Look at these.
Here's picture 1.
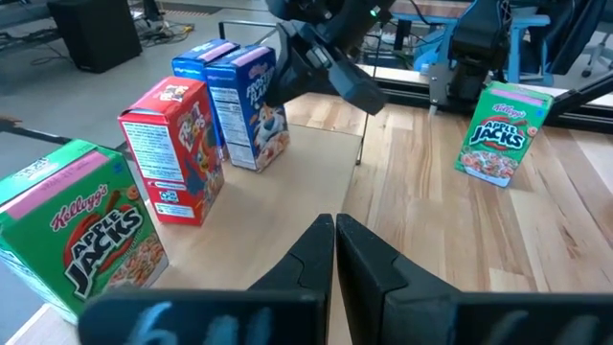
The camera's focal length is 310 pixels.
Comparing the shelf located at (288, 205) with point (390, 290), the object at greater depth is the shelf located at (288, 205).
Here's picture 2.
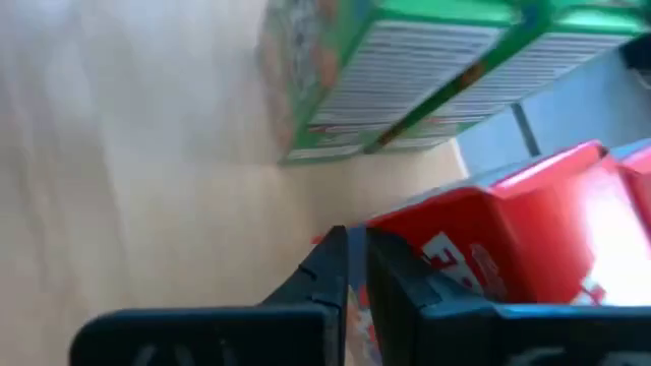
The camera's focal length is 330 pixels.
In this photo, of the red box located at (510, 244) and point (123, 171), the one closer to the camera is the red box located at (510, 244).
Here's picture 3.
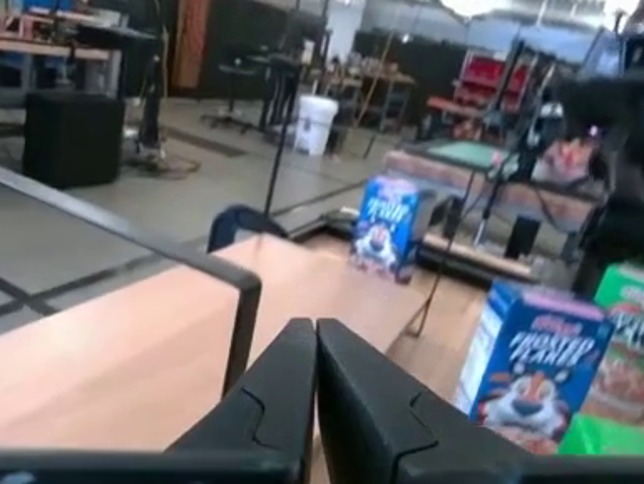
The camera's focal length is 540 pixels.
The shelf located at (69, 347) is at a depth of 12.9 inches.
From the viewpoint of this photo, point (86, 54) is 143.9 inches away.
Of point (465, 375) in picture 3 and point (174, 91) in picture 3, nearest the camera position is point (465, 375) in picture 3.
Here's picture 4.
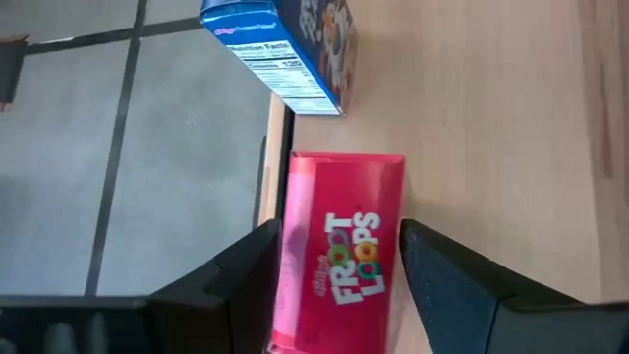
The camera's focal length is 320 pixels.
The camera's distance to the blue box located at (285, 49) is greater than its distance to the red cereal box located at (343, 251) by 2.1 inches.
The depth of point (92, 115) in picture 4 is 68.1 inches.
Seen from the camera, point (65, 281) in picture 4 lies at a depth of 61.1 inches.
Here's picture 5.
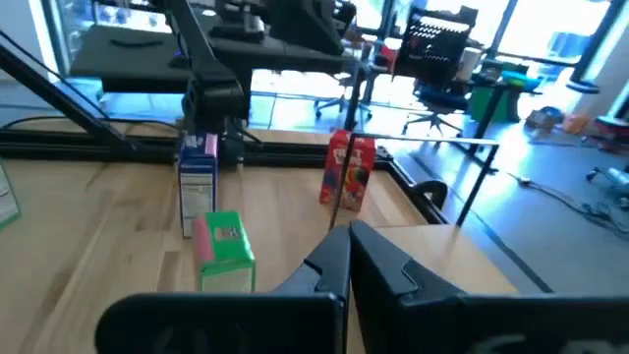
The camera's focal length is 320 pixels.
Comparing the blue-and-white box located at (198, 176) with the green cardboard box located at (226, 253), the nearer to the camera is the green cardboard box.
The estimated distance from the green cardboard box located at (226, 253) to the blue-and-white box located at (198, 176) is 6.3 inches.
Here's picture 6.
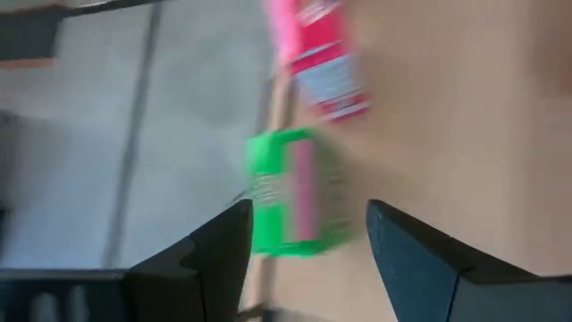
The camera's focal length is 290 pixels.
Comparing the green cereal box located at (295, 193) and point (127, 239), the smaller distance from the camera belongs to the green cereal box located at (295, 193).
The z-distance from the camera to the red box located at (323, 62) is 6.6 inches.
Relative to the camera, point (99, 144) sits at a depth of 69.6 inches.
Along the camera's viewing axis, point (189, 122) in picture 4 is 58.5 inches out.
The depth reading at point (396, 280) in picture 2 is 2.8 inches.
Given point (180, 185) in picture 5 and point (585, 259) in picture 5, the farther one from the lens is point (585, 259) in picture 5.
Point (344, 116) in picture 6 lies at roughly 10.7 inches from the camera.
